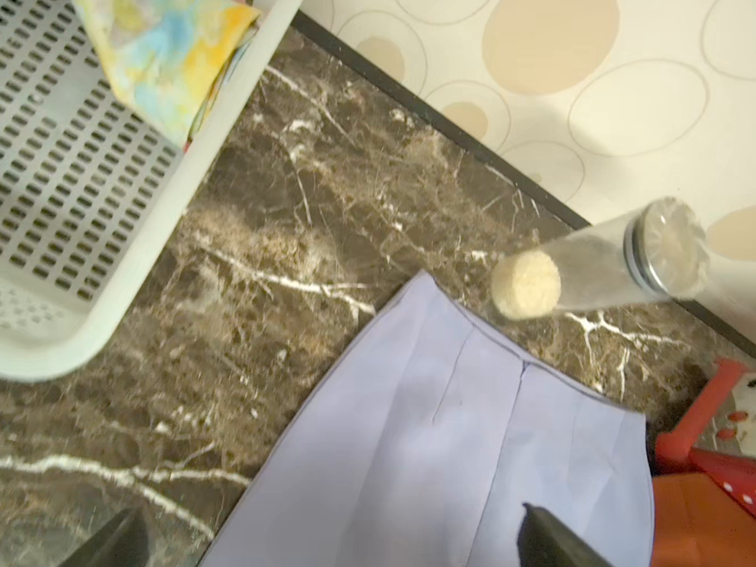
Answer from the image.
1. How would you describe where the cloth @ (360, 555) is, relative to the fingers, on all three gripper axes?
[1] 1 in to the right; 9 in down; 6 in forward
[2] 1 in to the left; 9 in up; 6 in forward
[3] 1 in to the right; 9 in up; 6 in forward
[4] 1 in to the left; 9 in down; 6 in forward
1
